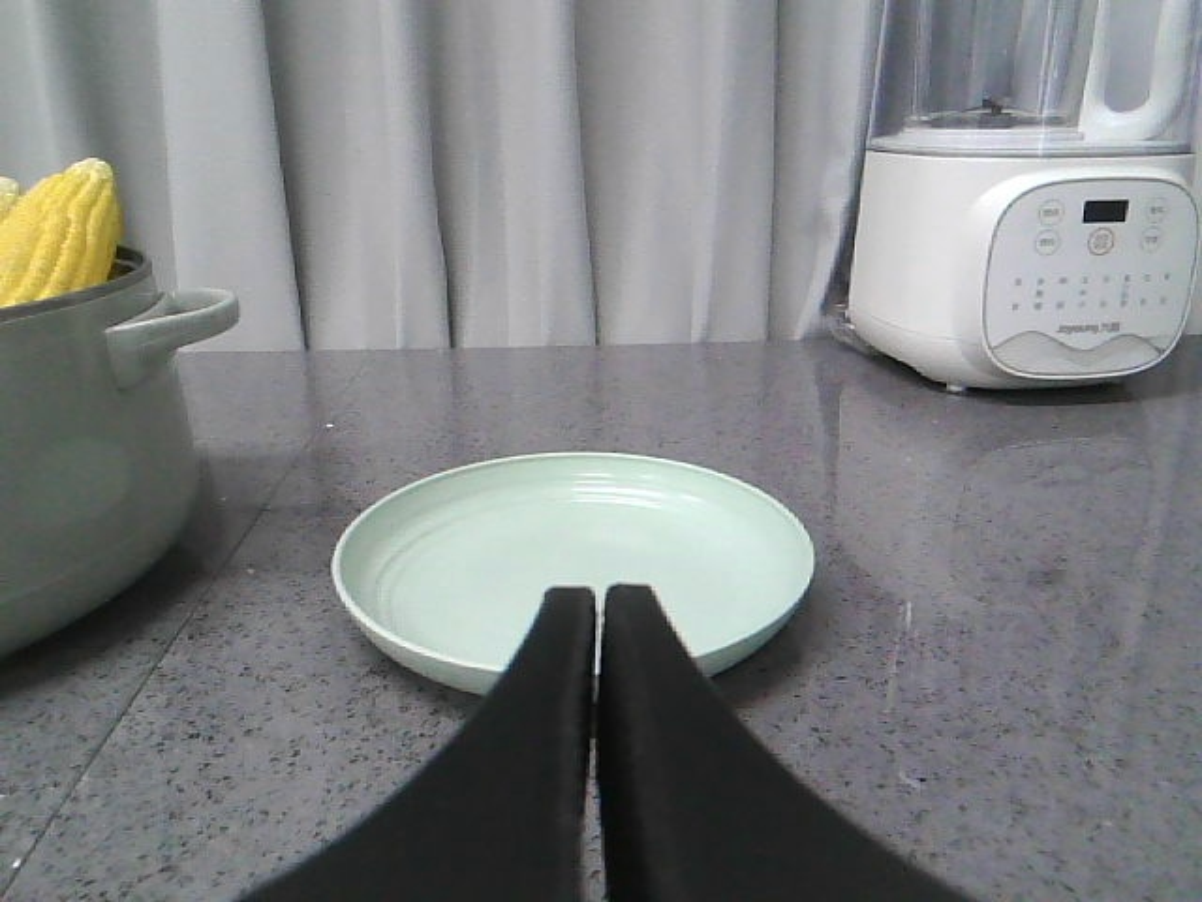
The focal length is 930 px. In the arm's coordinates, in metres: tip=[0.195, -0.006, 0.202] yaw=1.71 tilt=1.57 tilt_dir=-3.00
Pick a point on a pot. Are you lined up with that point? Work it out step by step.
Pot: at (98, 455)
Spot straight below the gripper: below the picture
Gap right in the picture: about -0.186 m
Gap up in the picture: about 0.226 m
Picture right, in the arm's axes = (cos(yaw), sin(yaw)) = (cos(1.71), sin(1.71)) = (-0.139, 0.990)
Picture up, in the arm's axes = (-sin(yaw), cos(yaw)) = (-0.990, -0.139)
Move = gap right * picture right + gap up * picture up = -0.186 * (-0.139, 0.990) + 0.226 * (-0.990, -0.139) = (-0.198, -0.216) m
New position = tip + move = (0.195, -0.006) + (-0.198, -0.216) = (-0.003, -0.222) m
Length of the move = sqrt((-0.198)^2 + (-0.216)^2) = 0.293 m
Lined up (within 0.02 m)? 0.293 >= 0.02, so no
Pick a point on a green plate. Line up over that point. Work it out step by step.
Green plate: at (444, 568)
Spot straight below the gripper: below the picture
Gap right in the picture: about -0.064 m
Gap up in the picture: about 0.260 m
Picture right, in the arm's axes = (cos(yaw), sin(yaw)) = (cos(1.71), sin(1.71)) = (-0.139, 0.990)
Picture up, in the arm's axes = (-sin(yaw), cos(yaw)) = (-0.990, -0.139)
Move = gap right * picture right + gap up * picture up = -0.064 * (-0.139, 0.990) + 0.260 * (-0.990, -0.139) = (-0.249, -0.100) m
New position = tip + move = (0.195, -0.006) + (-0.249, -0.100) = (-0.054, -0.106) m
Length of the move = sqrt((-0.249)^2 + (-0.100)^2) = 0.268 m
Lined up before the move (within 0.02 m)? 0.268 >= 0.02, so no
